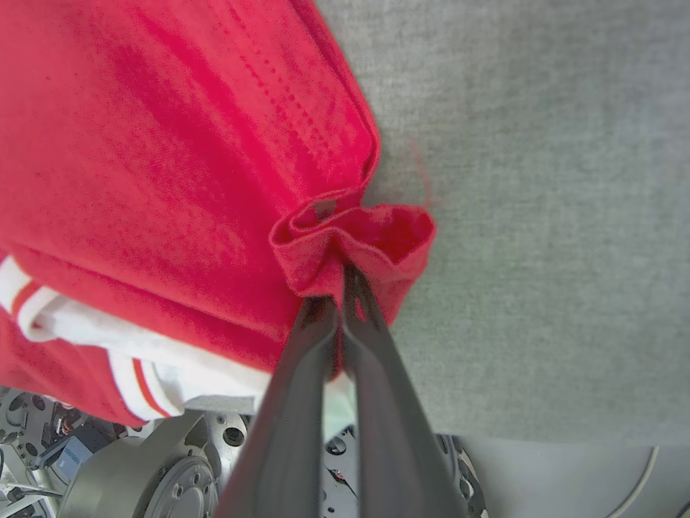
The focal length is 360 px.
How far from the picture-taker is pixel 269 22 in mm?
93

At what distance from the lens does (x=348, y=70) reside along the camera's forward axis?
98mm

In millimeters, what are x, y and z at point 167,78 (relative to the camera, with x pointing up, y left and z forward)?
(53, 51, 99)

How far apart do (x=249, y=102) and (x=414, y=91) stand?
0.153ft

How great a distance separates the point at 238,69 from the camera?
9.6 cm

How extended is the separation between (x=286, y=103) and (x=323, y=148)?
0.054 feet

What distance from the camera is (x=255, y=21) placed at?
9.4cm

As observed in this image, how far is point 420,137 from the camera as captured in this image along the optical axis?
3.98 inches

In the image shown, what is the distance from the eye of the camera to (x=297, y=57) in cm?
9.5

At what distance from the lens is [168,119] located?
99 mm

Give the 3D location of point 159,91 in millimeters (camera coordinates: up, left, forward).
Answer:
(49, 54, 99)

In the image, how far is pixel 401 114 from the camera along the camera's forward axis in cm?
10.1

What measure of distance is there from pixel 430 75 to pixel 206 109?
6.4 centimetres

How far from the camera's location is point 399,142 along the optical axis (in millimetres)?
103

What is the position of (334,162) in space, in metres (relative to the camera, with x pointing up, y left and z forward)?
(0.027, 0.003, 0.099)
